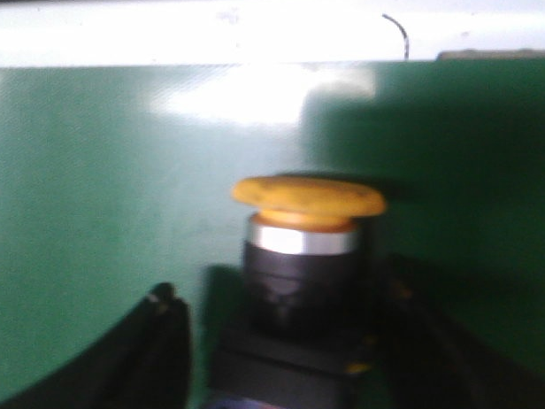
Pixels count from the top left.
* **viewer distance to the spot at (x=156, y=147):** 132 mm
* **camera depth of the spot at (x=209, y=66):** 128 mm
* **the spot at (x=538, y=65) vs the spot at (x=77, y=57) nearer:** the spot at (x=538, y=65)
* **the spot at (x=469, y=204) depth (from camera):** 116 mm
* **excess range of the spot at (x=208, y=161) relative to the spot at (x=234, y=328):** 29 mm
